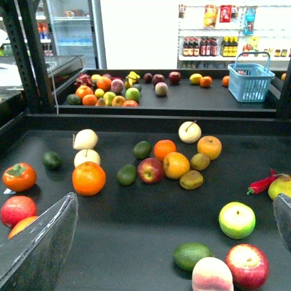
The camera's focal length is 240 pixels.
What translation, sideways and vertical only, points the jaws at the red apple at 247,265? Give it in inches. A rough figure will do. right: 7 and down: 14
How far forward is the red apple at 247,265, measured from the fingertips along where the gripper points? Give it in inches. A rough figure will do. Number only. 8
